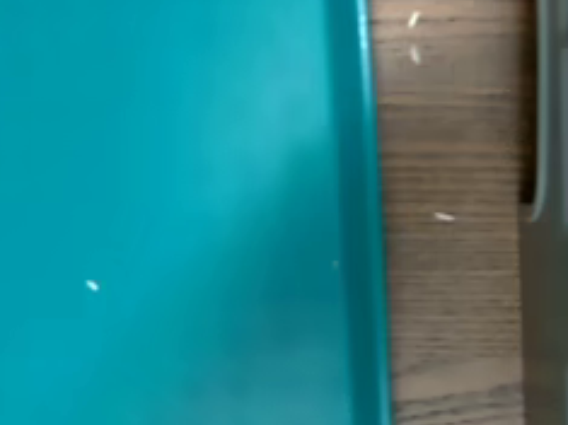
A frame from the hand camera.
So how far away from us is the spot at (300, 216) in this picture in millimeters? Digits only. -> 276
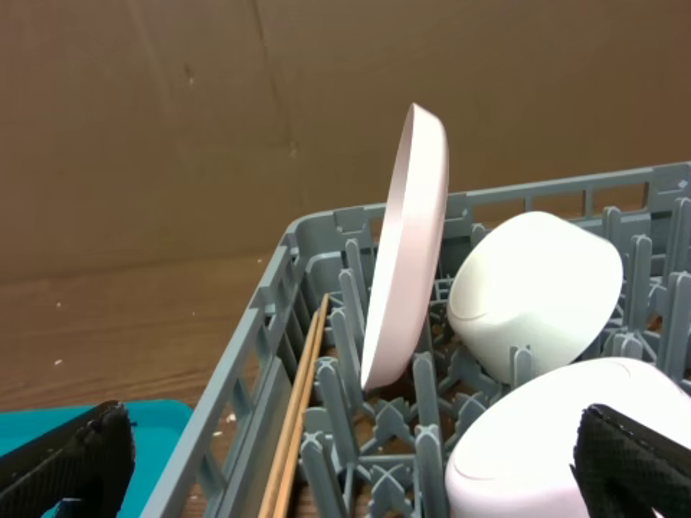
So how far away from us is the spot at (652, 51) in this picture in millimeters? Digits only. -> 514
